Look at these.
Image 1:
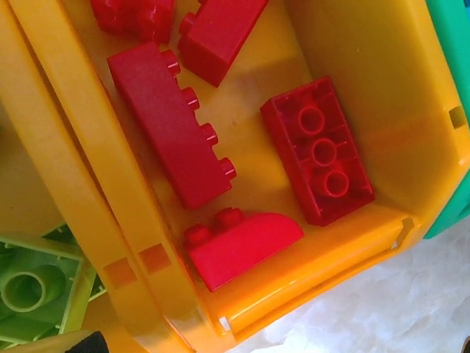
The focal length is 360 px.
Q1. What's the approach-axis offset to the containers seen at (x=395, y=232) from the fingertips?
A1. About 3.0 inches, forward only.

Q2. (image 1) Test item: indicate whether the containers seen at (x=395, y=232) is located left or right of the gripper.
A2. Right, I think.

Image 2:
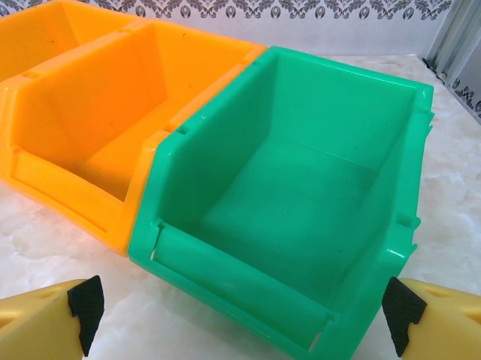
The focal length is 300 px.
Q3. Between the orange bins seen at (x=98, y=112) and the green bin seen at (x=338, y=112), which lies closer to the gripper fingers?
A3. The answer is the green bin.

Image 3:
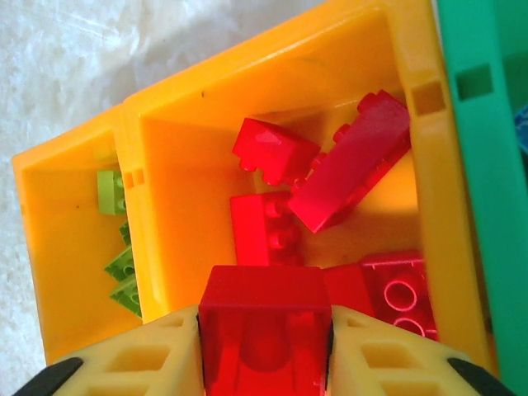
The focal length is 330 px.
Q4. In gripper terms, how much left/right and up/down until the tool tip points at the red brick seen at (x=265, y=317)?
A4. That's 0.0 inches to the left and 0.6 inches up.

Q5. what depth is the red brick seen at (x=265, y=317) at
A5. Somewhere near 3.0 inches.

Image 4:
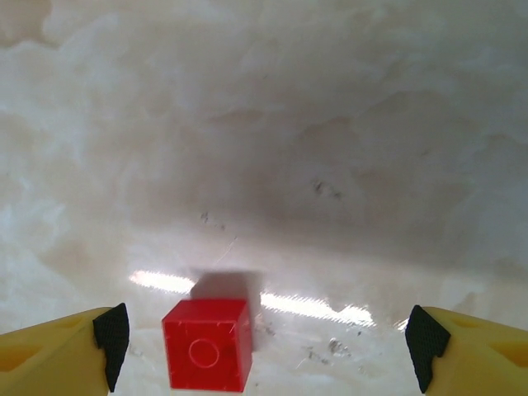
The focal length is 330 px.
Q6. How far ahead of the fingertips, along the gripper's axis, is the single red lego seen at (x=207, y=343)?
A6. It's 1.0 inches.

